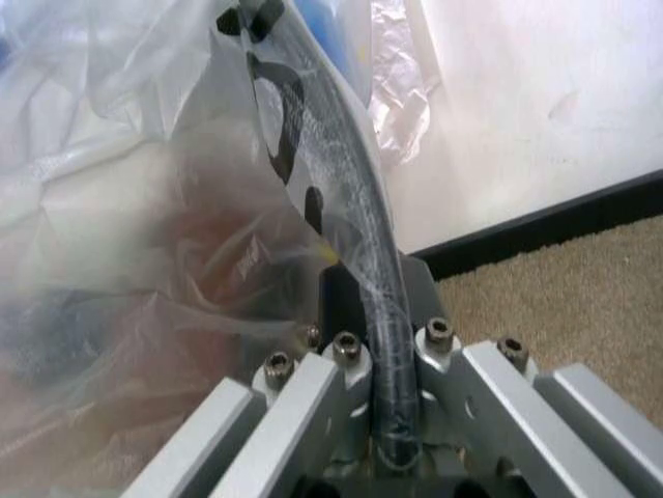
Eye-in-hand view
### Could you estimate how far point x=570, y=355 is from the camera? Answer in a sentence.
The estimated depth of point x=570, y=355 from the camera is 38.4 centimetres.

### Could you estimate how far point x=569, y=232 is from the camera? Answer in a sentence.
The estimated depth of point x=569, y=232 from the camera is 46.2 centimetres.

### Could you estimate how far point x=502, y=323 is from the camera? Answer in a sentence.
The estimated depth of point x=502, y=323 from the camera is 44.2 centimetres.

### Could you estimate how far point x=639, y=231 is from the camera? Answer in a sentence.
The estimated depth of point x=639, y=231 from the camera is 43.2 centimetres.

